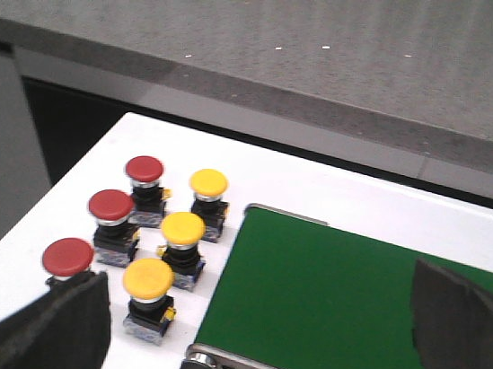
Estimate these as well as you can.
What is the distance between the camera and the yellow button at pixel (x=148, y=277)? Along the camera's viewing axis, the yellow button at pixel (x=148, y=277) is 0.344m out.
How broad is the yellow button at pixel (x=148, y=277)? A grasp on the yellow button at pixel (x=148, y=277) requires a jaw opening of about 0.038m.
